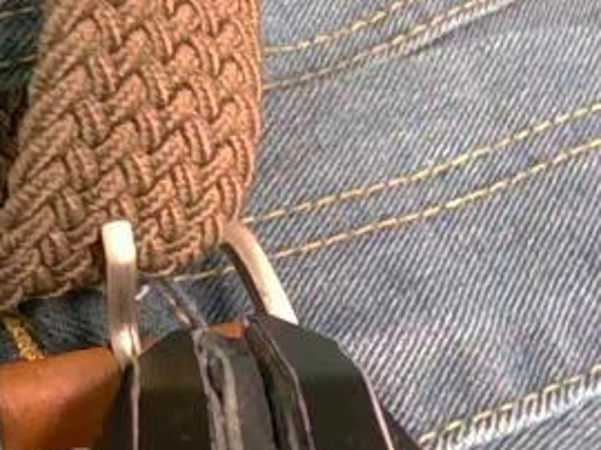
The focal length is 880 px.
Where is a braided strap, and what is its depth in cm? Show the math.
Pixel: (145, 87)
Edges: (46, 13), (258, 57)
Size in pixels = sqrt((258 - 46)^2 + (57 - 13)^2) = 217 px
True size ≈ 2.5 cm
Distance from the camera = focal length * true size / size in pixels = 880 * 2.5 / 217 = 10.1 cm
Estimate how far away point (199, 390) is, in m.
0.078
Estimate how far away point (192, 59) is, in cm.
10.0
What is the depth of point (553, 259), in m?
0.127
